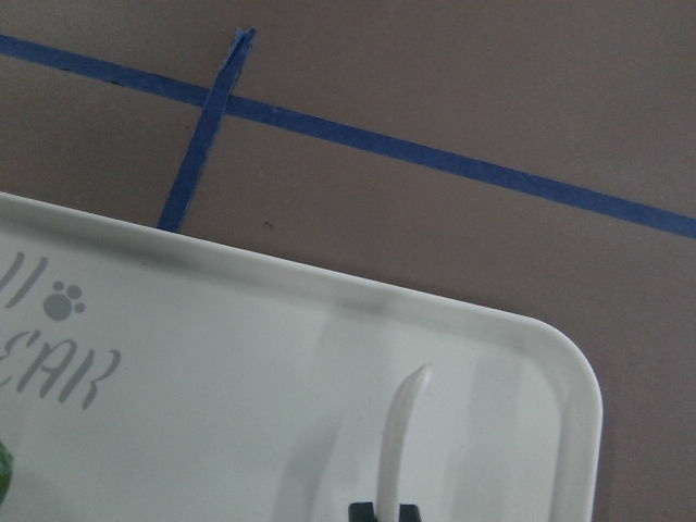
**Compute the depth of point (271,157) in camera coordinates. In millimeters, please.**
Roughly 228 millimetres from the viewpoint.

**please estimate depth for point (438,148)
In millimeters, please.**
233 millimetres from the camera.

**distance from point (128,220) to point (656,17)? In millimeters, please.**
Around 277 millimetres.

